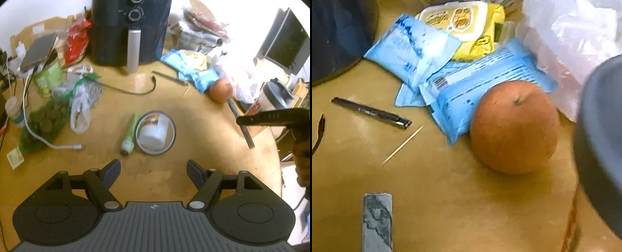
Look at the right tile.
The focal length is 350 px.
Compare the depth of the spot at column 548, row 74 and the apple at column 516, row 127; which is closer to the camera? apple at column 516, row 127
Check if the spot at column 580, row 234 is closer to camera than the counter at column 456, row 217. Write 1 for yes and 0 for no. 1
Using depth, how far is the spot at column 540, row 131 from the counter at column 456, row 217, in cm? 10.0
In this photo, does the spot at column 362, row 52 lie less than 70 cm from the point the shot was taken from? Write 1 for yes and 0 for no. 1
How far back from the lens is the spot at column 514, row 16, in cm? 44.3
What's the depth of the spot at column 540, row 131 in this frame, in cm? 27.8
